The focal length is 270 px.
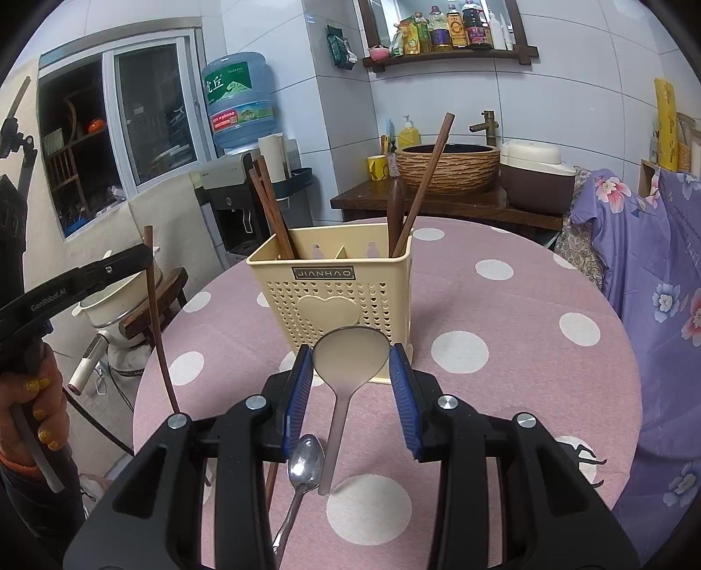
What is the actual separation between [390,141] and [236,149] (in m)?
0.671

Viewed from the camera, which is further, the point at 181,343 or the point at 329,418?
the point at 181,343

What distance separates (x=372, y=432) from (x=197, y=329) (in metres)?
0.349

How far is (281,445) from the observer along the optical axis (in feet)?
0.202

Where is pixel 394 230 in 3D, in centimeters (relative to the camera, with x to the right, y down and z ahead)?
(3.8, -4.6, 23.5)

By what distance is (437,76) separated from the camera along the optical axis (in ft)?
2.830

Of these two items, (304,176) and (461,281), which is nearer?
(461,281)

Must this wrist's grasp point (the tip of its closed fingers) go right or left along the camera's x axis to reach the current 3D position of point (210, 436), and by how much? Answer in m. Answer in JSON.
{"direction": "left", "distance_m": 0.042}

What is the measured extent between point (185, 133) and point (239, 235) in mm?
563

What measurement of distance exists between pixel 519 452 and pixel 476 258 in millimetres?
463

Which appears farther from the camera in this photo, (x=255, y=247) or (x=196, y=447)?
(x=255, y=247)

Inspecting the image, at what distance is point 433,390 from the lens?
0.272ft

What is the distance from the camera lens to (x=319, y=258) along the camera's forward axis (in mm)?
284

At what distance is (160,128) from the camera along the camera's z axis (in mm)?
813

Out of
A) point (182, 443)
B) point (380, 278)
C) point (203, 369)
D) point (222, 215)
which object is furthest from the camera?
point (222, 215)

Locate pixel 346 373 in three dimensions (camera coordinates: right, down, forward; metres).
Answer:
(-0.002, 0.043, 0.123)

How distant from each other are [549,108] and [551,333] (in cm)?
101.7

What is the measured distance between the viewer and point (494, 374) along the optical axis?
0.255 metres

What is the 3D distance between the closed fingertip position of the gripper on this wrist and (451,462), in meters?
0.083

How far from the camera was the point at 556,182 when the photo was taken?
50.5cm

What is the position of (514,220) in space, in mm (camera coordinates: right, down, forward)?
(459, -175, 645)

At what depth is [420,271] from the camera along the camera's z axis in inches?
17.97

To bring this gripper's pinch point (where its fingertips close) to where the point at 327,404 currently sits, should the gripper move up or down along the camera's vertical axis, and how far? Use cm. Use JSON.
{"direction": "down", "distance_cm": 9.3}

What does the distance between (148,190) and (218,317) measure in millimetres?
779

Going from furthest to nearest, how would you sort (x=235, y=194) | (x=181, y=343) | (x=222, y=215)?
(x=222, y=215) > (x=235, y=194) > (x=181, y=343)

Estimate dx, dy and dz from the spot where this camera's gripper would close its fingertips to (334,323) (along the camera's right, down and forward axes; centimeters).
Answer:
(-1.7, 0.0, 11.3)

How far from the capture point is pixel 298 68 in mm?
762
